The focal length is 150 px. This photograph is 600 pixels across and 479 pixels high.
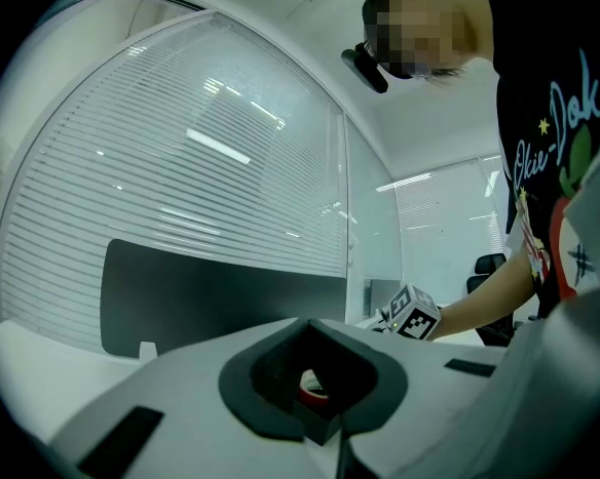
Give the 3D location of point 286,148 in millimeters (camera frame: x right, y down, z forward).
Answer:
(-62, -390, 606)

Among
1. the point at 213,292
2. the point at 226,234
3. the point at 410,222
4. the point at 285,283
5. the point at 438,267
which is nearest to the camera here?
the point at 213,292

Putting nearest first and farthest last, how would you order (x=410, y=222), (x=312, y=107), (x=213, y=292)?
(x=213, y=292), (x=312, y=107), (x=410, y=222)

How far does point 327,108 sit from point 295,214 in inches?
37.88

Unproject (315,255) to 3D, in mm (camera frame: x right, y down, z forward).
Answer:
(66, 69, 641)

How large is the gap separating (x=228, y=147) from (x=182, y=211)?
0.256m

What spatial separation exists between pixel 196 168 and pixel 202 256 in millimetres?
242

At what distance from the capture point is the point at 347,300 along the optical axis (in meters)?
0.735

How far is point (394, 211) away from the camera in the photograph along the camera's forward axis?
158.0cm

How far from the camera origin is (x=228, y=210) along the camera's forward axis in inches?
16.63

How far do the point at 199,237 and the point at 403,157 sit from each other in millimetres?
2414

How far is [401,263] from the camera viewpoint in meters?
1.552

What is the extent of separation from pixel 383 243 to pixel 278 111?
118.5cm

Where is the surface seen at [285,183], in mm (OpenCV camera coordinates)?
(-59, -220, 581)

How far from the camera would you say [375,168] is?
1.376m

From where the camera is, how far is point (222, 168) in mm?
418

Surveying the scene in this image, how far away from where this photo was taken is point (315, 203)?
685 millimetres

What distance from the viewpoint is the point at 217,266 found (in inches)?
13.36

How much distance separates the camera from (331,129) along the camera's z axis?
0.904 m

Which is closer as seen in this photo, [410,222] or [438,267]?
[438,267]

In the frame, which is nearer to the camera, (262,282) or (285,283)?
(262,282)

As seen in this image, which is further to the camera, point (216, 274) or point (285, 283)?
point (285, 283)

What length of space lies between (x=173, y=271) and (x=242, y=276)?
0.162 meters
